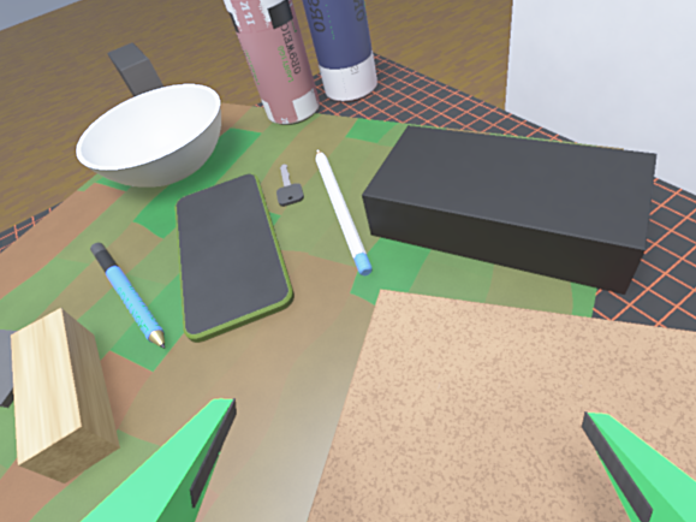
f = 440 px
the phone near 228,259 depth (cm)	30.4
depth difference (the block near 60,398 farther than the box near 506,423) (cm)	7.8
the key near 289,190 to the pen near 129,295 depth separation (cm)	5.0
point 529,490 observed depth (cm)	13.6
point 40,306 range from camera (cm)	32.4
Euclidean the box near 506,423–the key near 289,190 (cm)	25.0
